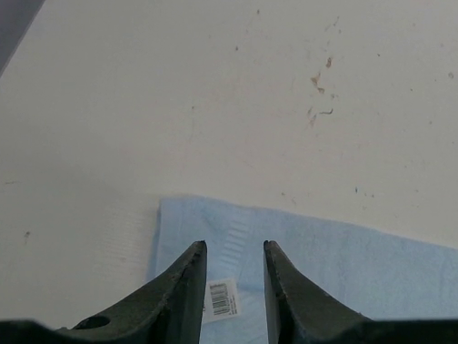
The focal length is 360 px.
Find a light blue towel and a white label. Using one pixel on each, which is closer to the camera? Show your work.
Light blue towel: at (388, 277), depth ≈ 33.2 cm
White label: at (223, 299), depth ≈ 29.9 cm
Compare the depths: 29.9 < 33.2
Closer: white label
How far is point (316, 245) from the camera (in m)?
0.33
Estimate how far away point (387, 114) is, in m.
0.40
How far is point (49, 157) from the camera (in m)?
0.31
